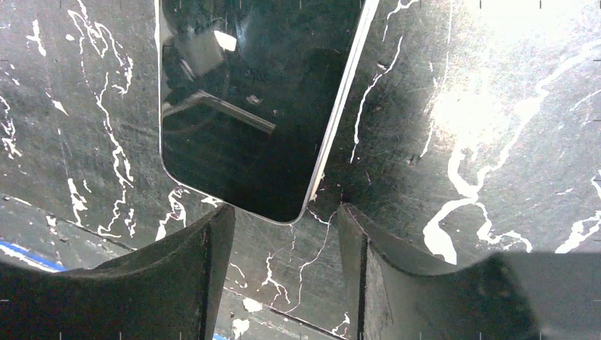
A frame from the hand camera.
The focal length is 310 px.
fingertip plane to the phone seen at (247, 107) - 0.009 meters
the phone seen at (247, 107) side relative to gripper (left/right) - Left
